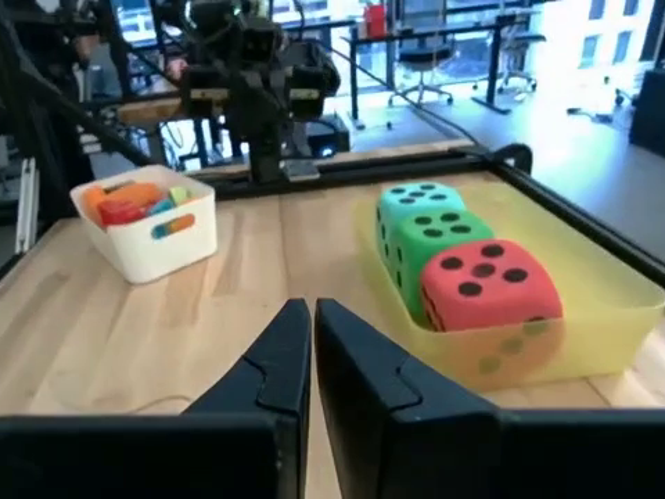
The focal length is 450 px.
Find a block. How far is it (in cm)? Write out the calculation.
Position in the image: (409, 198)
Endpoints: (377, 235), (444, 186)
Size in the image = sqrt((444 - 377)^2 + (235 - 186)^2) = 83 px
Real size ≈ 8.8 cm
Distance from the camera = focal length * real size / size in the image = 450 * 8.8 / 83 = 47.7 cm
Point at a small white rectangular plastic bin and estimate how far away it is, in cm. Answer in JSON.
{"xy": [144, 257], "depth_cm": 52.1}
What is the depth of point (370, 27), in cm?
394.9
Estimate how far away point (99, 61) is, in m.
1.981
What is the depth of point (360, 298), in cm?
46.7
